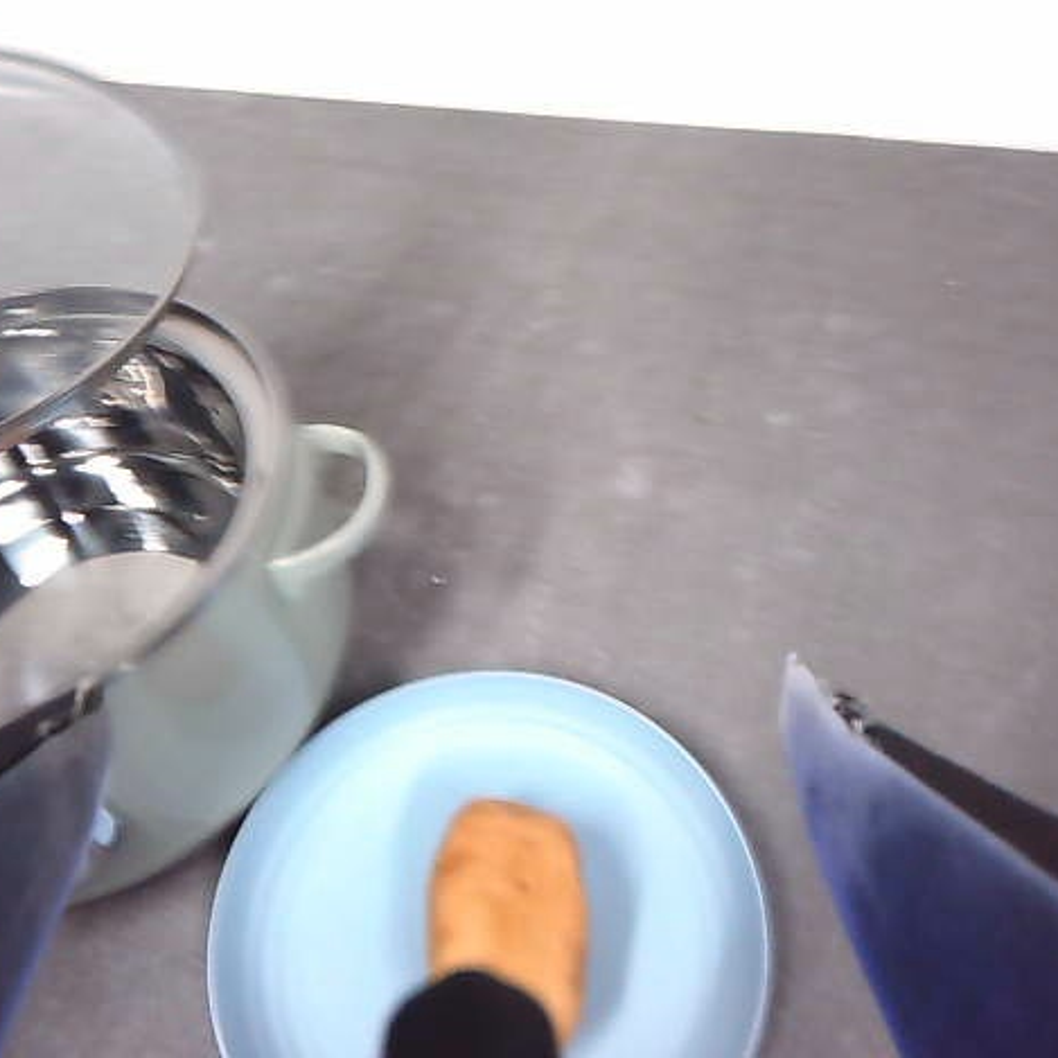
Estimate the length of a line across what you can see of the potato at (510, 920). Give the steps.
True size ≈ 5.3 cm
Endpoints: (429, 915), (586, 926)
Apparent size = √((586 - 429)² + (926 - 915)²) = 157 px
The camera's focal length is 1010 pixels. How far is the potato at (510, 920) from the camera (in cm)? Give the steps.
Distance from the camera = focal length × true size / apparent size = 1010 × 5.3 / 157 = 34.1 cm
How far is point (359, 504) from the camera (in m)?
0.394
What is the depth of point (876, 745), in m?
0.107
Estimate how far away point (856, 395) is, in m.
0.538
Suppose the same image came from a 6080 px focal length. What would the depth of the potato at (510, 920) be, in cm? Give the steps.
Distance from the camera = focal length × true size / apparent size = 6080 × 5.3 / 157 = 205.2 cm
